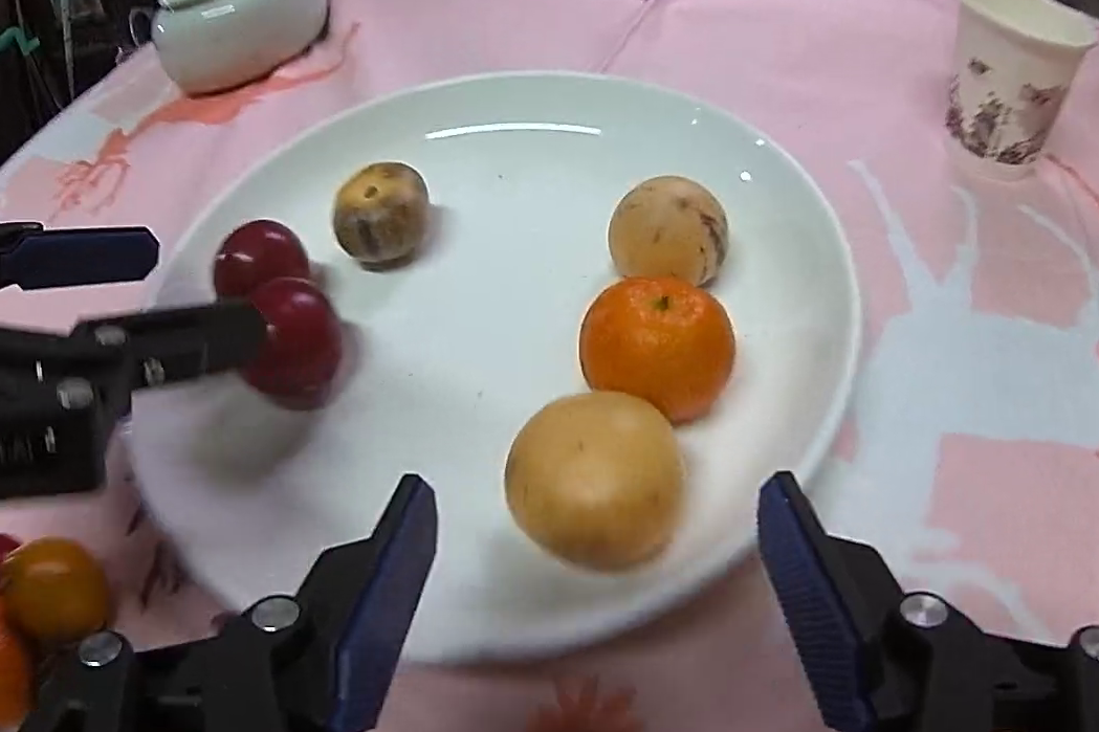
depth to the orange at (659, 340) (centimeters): 17.0
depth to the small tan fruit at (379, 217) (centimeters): 22.3
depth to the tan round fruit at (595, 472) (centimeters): 14.5
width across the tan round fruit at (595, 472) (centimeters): 4.4
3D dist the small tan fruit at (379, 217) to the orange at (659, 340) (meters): 0.117
